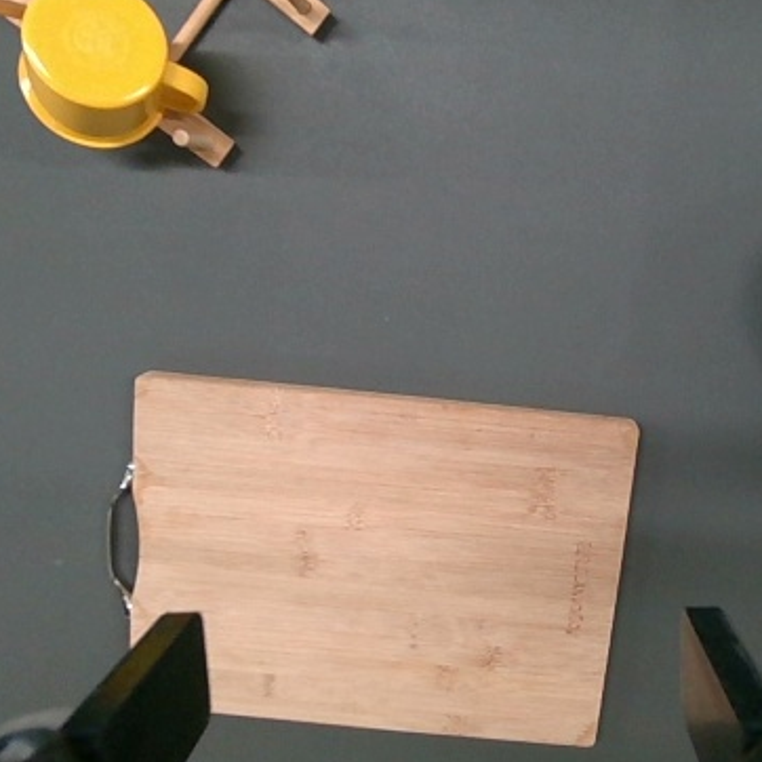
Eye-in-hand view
Input: I need the approach-axis distance from the fingertips to the board at pixel [396, 565]. A rough figure will do. Write numbers in words.
Output: Three hundred eighty millimetres.
Input: Is the board at pixel [396, 565] located on the left relative to the gripper in this image? (yes/no)
Output: Yes.
